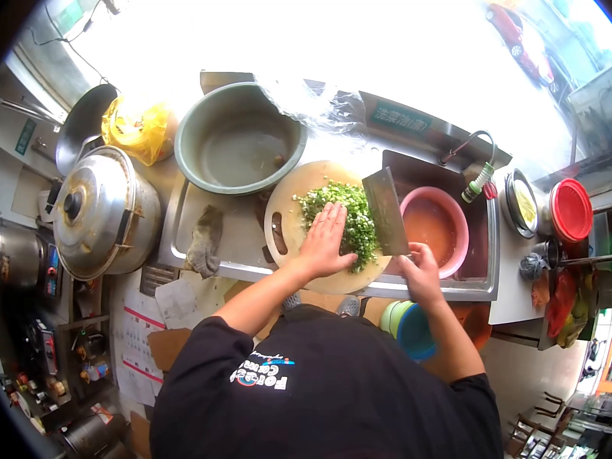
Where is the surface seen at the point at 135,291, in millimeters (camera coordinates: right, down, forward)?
(-1166, 408, 1260)

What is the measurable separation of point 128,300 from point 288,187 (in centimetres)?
146.6

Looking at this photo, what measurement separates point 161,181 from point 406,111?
82.5cm

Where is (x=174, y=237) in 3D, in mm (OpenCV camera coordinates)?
(-377, 20, 604)

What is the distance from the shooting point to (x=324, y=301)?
4.369ft

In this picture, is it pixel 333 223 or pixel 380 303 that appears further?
pixel 380 303

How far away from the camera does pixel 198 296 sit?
128.5 cm

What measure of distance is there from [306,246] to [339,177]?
267mm

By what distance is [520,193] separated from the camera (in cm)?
68.0

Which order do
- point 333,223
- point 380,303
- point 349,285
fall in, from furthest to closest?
1. point 380,303
2. point 349,285
3. point 333,223

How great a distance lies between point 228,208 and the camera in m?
0.64

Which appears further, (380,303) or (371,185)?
(380,303)

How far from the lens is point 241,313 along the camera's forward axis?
0.36m

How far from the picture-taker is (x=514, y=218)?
0.67 metres

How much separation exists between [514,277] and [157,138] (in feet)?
4.43

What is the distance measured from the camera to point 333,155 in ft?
2.30

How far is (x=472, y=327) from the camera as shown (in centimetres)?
103.8

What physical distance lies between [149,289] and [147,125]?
118.6 cm

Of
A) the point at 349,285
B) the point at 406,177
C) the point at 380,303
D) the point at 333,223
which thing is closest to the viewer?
the point at 333,223

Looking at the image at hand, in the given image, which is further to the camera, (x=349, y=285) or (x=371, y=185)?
(x=349, y=285)

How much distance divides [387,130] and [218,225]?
60.6 cm

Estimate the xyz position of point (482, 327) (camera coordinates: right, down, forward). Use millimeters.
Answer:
(1033, 575, 1015)

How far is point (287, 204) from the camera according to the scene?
62.2 centimetres
